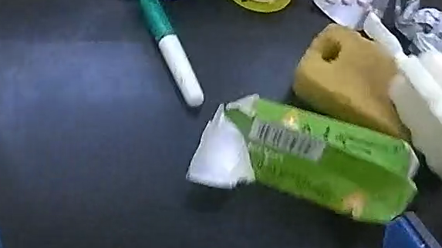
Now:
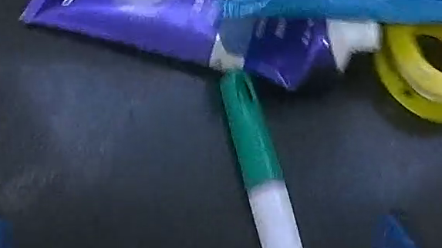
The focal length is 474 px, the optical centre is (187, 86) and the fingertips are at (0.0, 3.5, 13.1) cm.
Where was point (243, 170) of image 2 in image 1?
[154, 33]
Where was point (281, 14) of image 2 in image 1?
out of view
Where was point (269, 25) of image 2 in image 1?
out of view
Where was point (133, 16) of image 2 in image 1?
out of view
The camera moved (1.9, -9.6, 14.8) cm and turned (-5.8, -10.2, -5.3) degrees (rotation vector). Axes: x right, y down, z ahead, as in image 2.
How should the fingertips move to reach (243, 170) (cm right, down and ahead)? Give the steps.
Match in image 1: (154, 33)
Lens distortion: small
With the camera's turn undone = (154, 33) rotated by (5.8, 10.2, 5.3) degrees = (246, -16)
Parallax in y = -16 - 170 = -186 px
Pixels from centre = -16 - 86 = -102 px
Depth = (focal length * move down - pixels from centre * move ahead) / parallax = (474 * (-9.6) - (-102) * 14.8) / (-186) = (-4550.4 - (-1509.6)) / (-186) = -3040.8 / (-186) = 16.3 cm
Right of the camera = (x - centre x) * depth / focal length = (243 - 187) * 16.3 / 474 = 1.9 cm
Down from the camera = (y - centre y) * depth / focal length = (170 - 86) * 16.3 / 474 = 2.9 cm
Offset = (right, down, depth) - fingertips = (1.9, 2.9, 16.3) - (0.0, 3.5, 13.1) = (1.9, -0.6, 3.2) cm
Between the fingers? no
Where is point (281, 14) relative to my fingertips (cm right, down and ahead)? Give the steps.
Match in image 1: out of view, so can't triangulate
Depth by eye ≈ 16.1 cm
Right of the camera = (x - centre x) * depth / focal length = (281 - 187) * 16.1 / 474 = 3.2 cm
Down from the camera = (y - centre y) * depth / focal length = (14 - 86) * 16.1 / 474 = -2.4 cm
Offset = (right, down, depth) - fingertips = (3.2, -2.4, 16.1) - (0.0, 3.5, 13.1) = (3.2, -5.9, 3.0) cm
Between the fingers? no
